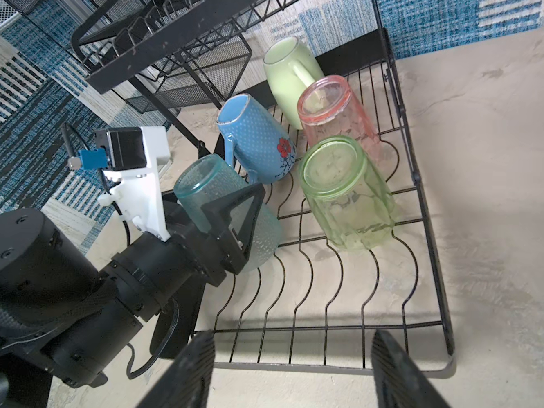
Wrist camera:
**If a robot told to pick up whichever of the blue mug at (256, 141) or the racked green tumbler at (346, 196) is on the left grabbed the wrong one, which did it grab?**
the racked green tumbler

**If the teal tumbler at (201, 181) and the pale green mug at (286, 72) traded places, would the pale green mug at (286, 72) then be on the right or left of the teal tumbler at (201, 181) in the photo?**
left

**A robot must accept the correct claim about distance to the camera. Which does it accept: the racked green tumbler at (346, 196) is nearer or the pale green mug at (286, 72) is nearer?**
the racked green tumbler is nearer

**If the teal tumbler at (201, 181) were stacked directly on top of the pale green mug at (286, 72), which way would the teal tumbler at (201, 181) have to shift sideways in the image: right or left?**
right

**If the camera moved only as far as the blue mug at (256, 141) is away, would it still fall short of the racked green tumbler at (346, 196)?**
no

